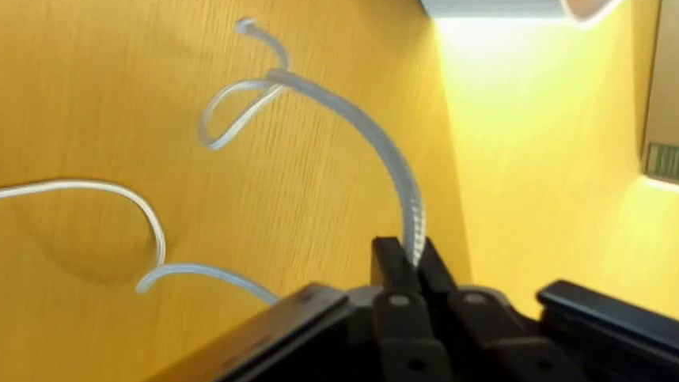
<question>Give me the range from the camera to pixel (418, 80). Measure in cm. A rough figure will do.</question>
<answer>approx. 55 cm</answer>
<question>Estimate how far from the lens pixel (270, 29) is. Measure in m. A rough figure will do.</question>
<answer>approx. 0.47 m</answer>
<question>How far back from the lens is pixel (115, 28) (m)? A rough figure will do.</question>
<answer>approx. 0.41 m</answer>
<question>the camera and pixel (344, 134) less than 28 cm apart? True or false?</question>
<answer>false</answer>
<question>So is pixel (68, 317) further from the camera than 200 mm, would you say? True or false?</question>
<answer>true</answer>
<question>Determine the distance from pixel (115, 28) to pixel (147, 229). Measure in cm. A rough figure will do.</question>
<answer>approx. 15 cm</answer>
